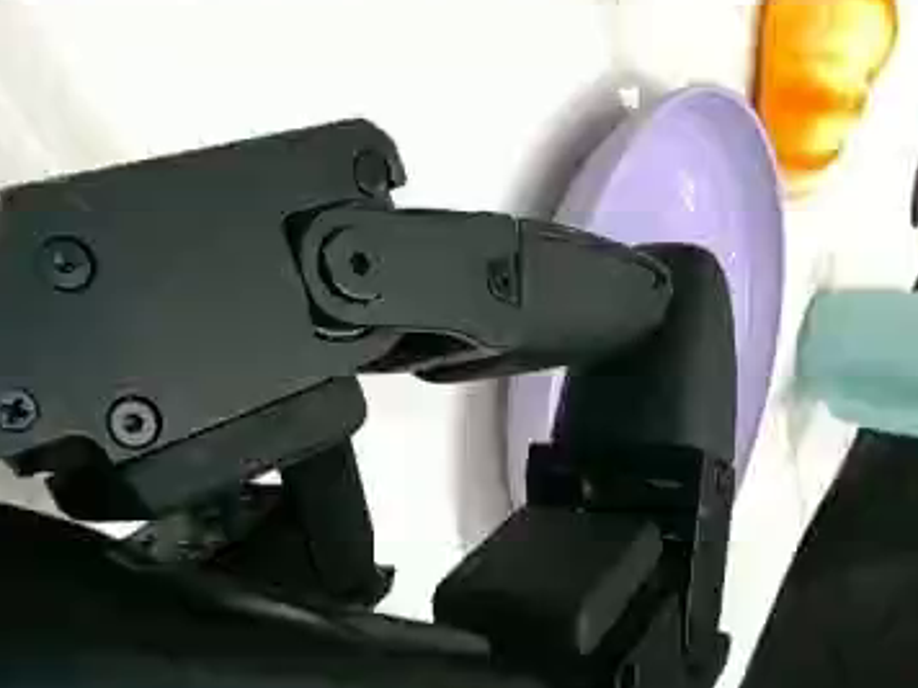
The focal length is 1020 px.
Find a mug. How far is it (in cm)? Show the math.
Pixel: (893, 359)
Edges: (892, 433), (901, 292)
Size in pixels = sqrt((901 - 892)**2 + (433 - 292)**2) = 141 px
Real size ~ 7.8 cm
Depth = focal length * real size / size in pixels = 1020 * 7.8 / 141 = 56.4 cm
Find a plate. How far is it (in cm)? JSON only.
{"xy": [712, 199], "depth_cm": 38.8}
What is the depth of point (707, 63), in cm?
38.2
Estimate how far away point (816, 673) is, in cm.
100.5
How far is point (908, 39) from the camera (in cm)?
62.9
